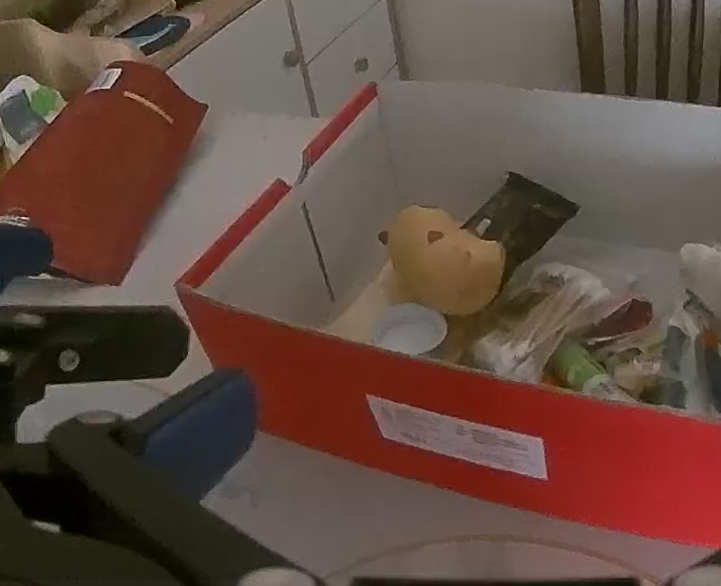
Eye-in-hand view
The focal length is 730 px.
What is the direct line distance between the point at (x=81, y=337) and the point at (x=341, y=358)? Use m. 0.143
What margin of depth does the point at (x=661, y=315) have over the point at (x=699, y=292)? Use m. 0.084
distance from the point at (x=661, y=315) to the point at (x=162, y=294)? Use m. 0.333
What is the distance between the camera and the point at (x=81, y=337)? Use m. 0.171
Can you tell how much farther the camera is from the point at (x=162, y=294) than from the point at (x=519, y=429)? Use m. 0.237
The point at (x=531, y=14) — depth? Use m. 1.140
